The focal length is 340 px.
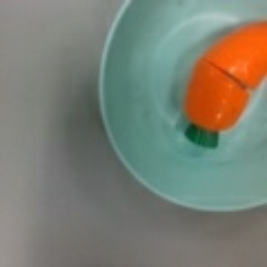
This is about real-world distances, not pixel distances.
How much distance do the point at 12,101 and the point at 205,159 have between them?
0.127 metres

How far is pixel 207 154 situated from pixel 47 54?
4.64 inches

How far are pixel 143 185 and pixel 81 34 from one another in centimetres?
10.6

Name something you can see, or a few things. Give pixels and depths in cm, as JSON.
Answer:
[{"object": "orange toy carrot", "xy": [230, 83], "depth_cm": 17.6}]

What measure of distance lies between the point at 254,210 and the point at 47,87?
0.165 m

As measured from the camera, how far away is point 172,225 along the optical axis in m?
0.238

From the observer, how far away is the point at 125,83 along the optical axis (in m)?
0.192

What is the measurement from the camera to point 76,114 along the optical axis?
8.54 inches

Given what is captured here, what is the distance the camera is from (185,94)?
0.625 ft

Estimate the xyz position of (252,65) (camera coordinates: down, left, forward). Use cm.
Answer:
(-4.1, -5.6, 17.6)

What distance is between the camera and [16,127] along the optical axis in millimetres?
216

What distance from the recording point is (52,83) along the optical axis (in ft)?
0.696

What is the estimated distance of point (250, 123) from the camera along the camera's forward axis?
219mm

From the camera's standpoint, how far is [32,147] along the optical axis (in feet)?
0.718

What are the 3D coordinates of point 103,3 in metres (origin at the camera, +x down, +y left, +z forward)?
(-0.085, 0.024, 0.205)
